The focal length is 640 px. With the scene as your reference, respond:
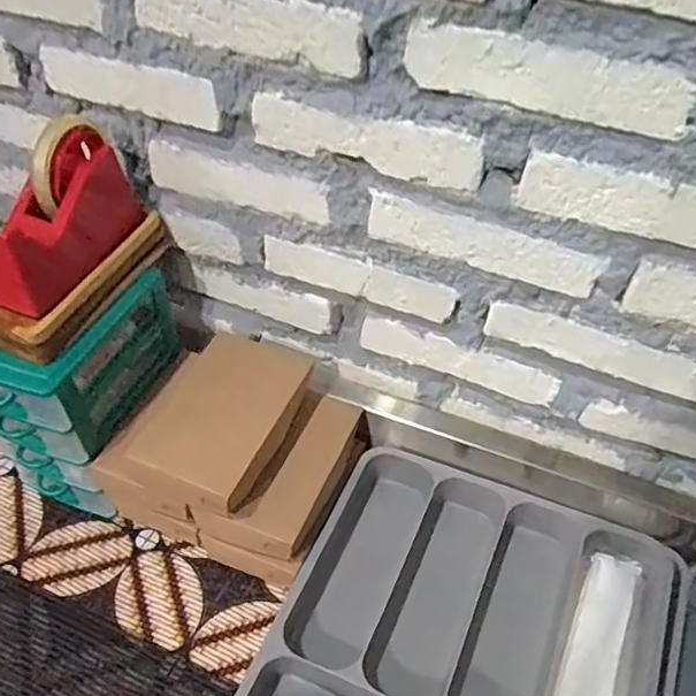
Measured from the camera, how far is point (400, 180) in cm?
54.7

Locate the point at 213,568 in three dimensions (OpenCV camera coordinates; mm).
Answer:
(-142, 233, 632)

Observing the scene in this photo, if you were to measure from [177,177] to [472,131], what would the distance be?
0.911 feet

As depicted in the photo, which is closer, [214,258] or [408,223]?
[408,223]

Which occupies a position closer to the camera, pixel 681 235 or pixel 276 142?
pixel 681 235

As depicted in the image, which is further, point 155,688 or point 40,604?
point 40,604

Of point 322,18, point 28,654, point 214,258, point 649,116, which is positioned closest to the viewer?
point 649,116

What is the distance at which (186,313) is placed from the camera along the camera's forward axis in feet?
2.47

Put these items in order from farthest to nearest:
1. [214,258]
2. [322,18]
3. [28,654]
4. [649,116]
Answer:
[214,258] > [28,654] > [322,18] > [649,116]

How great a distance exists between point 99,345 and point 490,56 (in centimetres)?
39.3

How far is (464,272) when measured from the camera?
0.57 metres

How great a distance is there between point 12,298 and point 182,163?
7.64 inches

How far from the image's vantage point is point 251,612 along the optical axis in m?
0.60

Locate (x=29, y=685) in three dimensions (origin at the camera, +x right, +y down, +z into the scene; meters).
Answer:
(-0.293, 0.309, 0.528)

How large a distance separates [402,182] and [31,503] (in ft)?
1.68

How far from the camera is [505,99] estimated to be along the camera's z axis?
1.591 feet

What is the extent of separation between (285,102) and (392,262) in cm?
15.4

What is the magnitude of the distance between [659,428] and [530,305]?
166 millimetres

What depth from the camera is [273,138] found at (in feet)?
1.87

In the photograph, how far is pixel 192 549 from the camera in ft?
2.12

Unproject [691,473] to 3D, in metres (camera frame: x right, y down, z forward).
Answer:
(0.320, 0.122, 0.601)

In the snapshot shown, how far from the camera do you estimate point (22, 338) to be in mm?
527

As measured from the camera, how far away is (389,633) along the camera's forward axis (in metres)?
0.58
